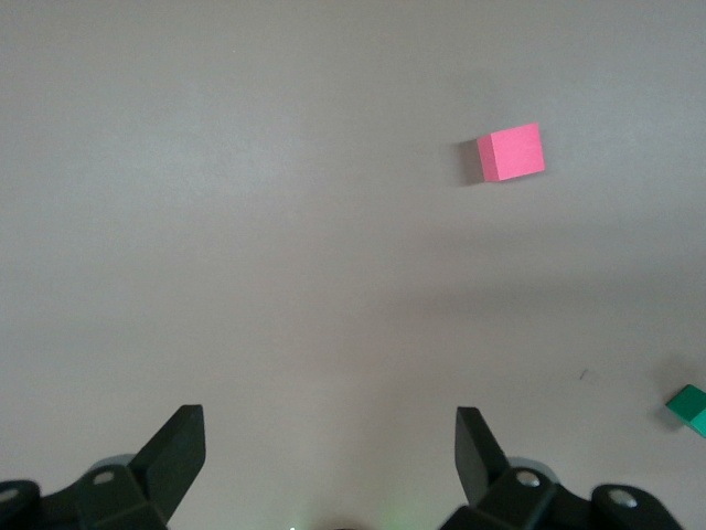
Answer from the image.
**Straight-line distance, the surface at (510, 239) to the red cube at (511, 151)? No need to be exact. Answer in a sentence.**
The distance is about 0.13 m.

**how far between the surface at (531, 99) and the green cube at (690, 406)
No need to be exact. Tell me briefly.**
0.51 m or so.

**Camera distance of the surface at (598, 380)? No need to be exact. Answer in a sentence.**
It's roughly 0.65 m from the lens.

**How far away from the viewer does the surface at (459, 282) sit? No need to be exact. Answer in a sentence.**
The surface at (459, 282) sits about 0.62 m away.

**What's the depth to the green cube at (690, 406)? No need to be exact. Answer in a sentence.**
That's 0.63 m.

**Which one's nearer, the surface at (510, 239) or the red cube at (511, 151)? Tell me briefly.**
Should be the red cube at (511, 151).

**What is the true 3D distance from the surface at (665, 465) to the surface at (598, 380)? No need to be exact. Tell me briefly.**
Roughly 0.19 m in a straight line.

